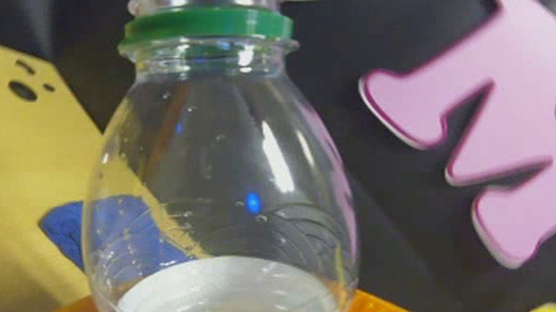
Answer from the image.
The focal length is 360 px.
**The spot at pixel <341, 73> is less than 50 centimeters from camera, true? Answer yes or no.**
yes

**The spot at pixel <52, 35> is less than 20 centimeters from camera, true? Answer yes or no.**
no

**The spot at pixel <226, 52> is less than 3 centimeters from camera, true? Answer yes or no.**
no

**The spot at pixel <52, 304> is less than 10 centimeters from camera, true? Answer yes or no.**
no

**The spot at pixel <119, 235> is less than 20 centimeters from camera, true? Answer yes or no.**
yes

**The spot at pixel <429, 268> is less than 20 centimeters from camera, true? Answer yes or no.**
no

